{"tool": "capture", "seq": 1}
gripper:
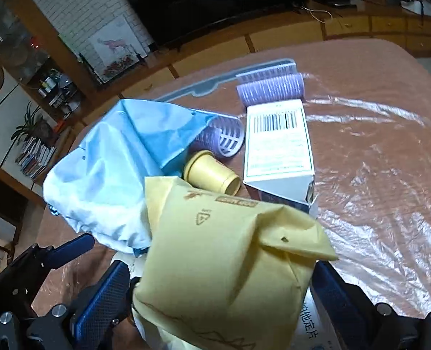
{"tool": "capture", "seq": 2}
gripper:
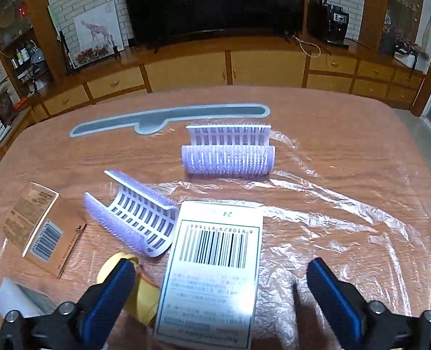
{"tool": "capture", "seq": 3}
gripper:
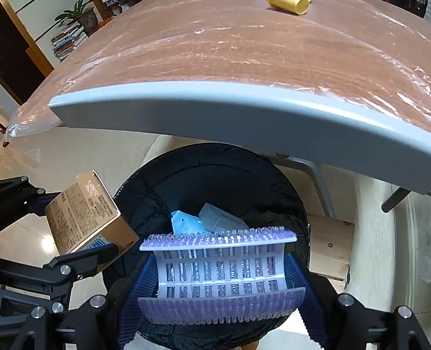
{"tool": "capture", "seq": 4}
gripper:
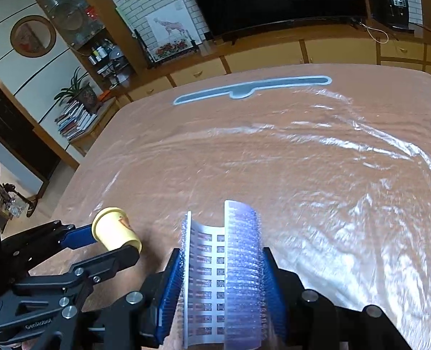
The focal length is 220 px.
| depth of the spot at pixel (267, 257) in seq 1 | 2.8 inches |
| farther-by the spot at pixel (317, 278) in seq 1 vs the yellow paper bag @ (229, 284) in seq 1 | 1.1 inches |
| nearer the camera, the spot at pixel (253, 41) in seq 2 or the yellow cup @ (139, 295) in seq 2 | the yellow cup @ (139, 295) in seq 2 |
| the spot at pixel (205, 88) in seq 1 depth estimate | 11.8 inches |
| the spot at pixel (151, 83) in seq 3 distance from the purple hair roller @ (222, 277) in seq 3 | 4.2 inches |
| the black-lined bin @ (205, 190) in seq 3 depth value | 11.9 inches |
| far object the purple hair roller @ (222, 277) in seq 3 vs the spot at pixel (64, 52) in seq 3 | the spot at pixel (64, 52) in seq 3 |
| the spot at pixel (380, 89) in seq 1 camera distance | 7.3 inches |
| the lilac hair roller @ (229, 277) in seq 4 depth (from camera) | 4.0 inches |
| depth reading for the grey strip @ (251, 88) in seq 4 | 12.3 inches |
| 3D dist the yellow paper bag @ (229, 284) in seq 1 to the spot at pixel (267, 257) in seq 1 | 0.6 inches |
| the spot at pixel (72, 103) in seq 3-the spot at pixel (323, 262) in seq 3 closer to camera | the spot at pixel (72, 103) in seq 3 |
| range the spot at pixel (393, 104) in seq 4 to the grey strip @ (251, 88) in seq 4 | 8.0 inches |
